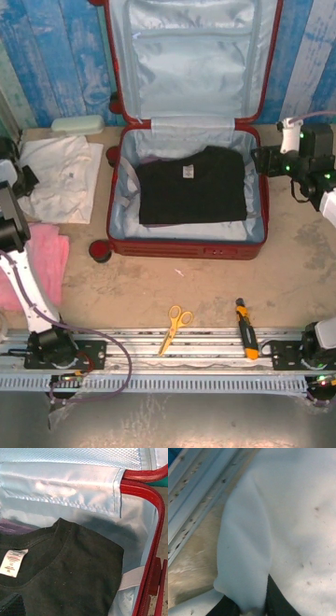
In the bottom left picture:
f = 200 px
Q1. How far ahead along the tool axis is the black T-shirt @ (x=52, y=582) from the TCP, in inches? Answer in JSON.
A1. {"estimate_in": 5.2}

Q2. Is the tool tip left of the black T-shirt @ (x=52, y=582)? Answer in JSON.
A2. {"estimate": false}

